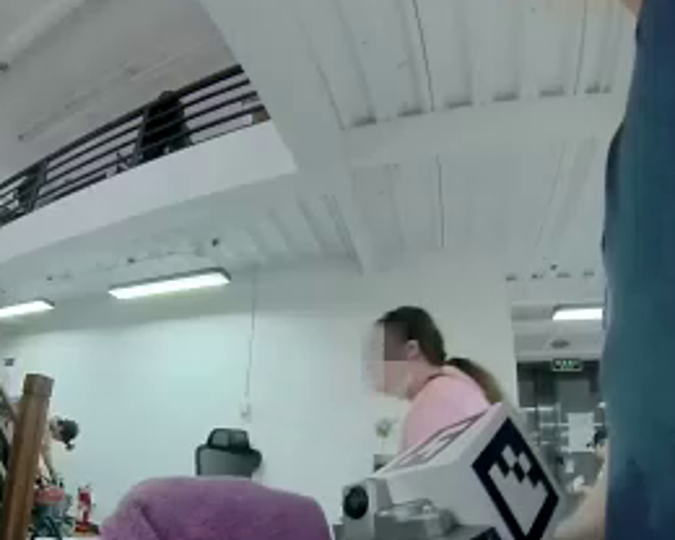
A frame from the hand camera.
### I'd like the distance from the camera to point [354, 201]. (Unit: m) A rough figure will do.
2.3 m

### Depth to point [86, 460], please. (Unit: m) A rough figure will do.
2.8 m

### Can you see whether point [294, 190] or point [284, 294] is farther from the camera?
point [284, 294]

